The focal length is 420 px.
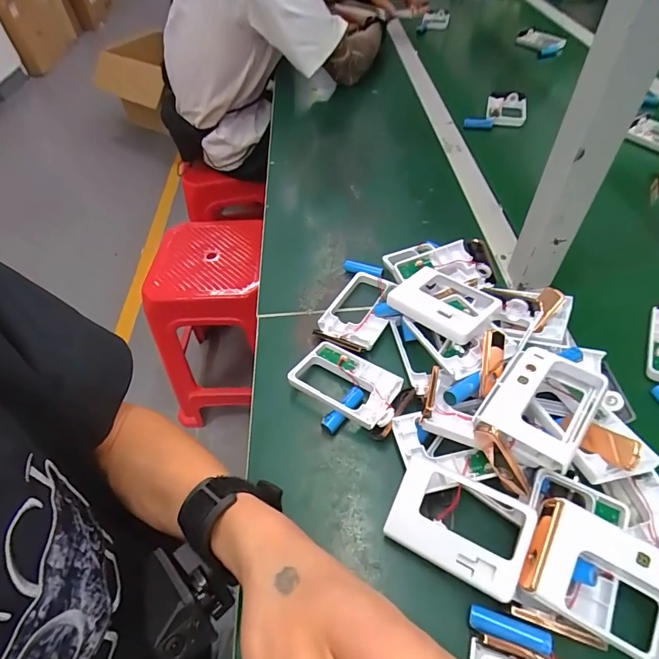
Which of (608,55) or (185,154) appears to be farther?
(185,154)

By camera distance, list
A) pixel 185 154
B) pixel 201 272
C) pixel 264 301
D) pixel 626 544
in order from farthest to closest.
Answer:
pixel 185 154 > pixel 201 272 > pixel 264 301 > pixel 626 544

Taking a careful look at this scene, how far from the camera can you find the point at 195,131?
42.86 inches

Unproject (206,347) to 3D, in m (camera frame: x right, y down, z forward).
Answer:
(-0.407, 0.058, 1.388)

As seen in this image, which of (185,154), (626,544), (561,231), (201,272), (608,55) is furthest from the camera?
(185,154)

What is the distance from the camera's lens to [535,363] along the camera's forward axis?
0.345m

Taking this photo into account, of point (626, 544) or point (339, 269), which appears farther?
point (339, 269)

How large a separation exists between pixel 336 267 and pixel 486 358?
237mm

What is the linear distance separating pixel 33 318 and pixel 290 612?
0.225 m

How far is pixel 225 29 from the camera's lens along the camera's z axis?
808 millimetres

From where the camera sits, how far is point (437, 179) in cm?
73.2

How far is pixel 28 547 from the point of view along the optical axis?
0.209m

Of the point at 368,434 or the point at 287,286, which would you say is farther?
the point at 287,286

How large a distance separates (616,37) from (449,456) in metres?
0.334

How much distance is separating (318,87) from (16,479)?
90.5 cm

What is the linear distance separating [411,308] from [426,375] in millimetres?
67

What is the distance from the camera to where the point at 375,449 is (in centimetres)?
38.7

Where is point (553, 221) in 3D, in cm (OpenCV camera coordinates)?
(22.0, -10.6, 41.1)

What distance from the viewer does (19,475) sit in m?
0.217

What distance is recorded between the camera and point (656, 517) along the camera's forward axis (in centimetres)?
32.0

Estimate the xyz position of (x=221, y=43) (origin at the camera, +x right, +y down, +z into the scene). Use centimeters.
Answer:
(-21.5, -57.2, 83.8)

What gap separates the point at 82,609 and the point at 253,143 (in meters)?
1.051

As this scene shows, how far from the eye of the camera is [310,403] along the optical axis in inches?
16.28
